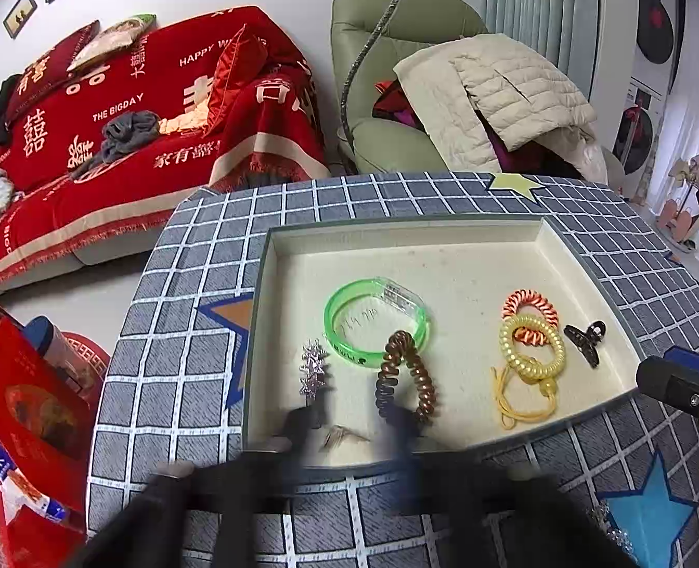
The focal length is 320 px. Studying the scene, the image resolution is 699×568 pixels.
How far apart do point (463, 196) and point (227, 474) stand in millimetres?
409

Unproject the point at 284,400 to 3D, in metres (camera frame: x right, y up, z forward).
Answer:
(-0.043, -0.076, 0.199)

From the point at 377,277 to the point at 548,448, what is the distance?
19.7cm

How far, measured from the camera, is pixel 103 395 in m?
0.193

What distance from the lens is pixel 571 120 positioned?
53.1 cm

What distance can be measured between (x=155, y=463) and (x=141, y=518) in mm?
161

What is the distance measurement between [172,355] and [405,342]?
182 millimetres

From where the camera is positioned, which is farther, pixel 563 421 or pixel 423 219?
pixel 423 219

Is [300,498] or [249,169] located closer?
[300,498]

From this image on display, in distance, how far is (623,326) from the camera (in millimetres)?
195

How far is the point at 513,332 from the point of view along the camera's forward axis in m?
0.226

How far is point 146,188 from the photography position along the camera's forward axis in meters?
0.840

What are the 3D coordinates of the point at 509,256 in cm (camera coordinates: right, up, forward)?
(16.5, 3.0, 30.2)

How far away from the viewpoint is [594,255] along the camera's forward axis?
0.309 meters

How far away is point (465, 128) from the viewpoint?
0.619 m

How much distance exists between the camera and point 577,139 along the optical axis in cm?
63.2

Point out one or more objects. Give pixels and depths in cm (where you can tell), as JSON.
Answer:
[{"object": "green bangle", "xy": [375, 320]}, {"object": "small pale clip", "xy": [344, 435], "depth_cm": 18.2}, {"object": "brown coil hair tie", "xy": [404, 379]}, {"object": "silver star clip", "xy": [314, 369], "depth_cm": 20.9}, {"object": "green armchair", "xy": [373, 62], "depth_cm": 97.5}, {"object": "red-covered sofa", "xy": [141, 117], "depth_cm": 99.7}]

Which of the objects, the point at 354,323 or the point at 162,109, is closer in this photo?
the point at 354,323
